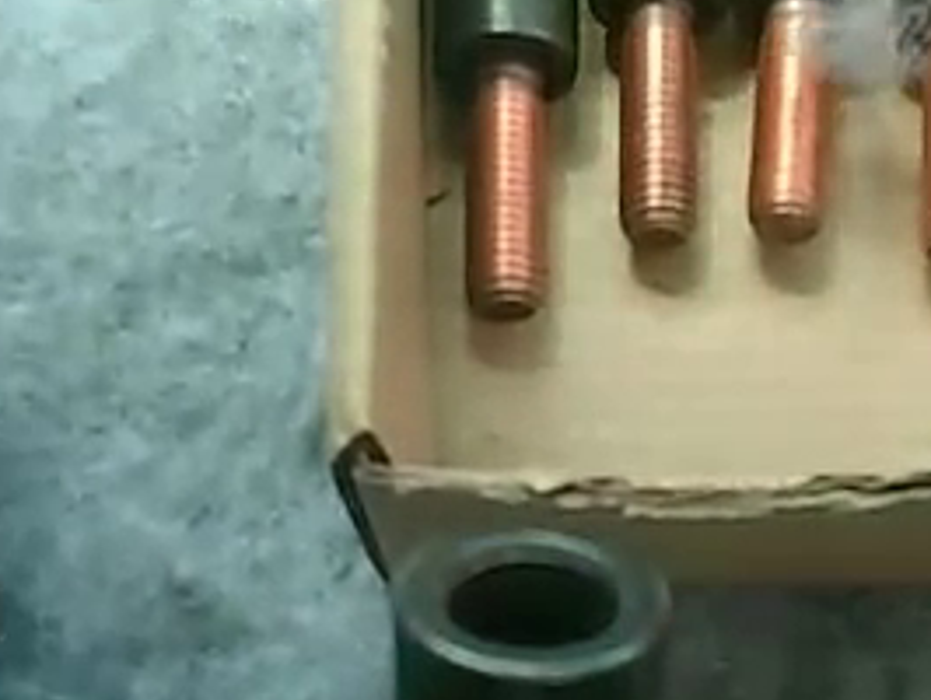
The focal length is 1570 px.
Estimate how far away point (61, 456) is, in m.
0.185
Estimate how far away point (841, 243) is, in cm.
19.8
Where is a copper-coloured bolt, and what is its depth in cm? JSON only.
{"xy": [505, 264], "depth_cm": 18.4}
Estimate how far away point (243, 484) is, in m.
0.185
